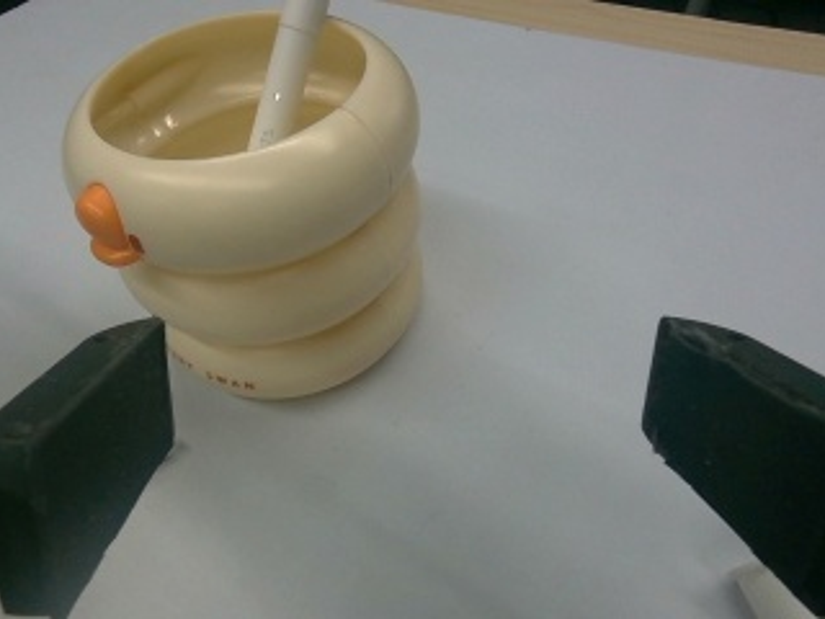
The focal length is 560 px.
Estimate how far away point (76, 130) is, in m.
0.146
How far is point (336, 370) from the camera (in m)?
0.182
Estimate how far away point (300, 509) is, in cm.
17.2
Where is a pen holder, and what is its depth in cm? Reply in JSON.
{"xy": [259, 241], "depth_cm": 13.5}
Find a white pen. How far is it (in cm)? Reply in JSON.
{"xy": [266, 125], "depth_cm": 17.0}
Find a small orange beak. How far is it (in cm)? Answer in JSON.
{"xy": [114, 246], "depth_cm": 13.8}
